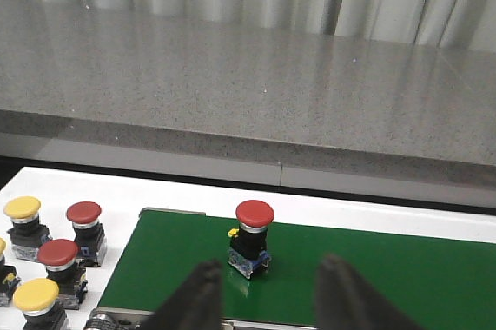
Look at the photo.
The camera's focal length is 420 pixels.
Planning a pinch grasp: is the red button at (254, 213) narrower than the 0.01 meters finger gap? No
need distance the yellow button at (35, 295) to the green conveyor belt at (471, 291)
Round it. Just about 0.43 meters.
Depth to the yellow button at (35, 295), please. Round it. The camera is 0.39 meters from the yellow button at (35, 295).
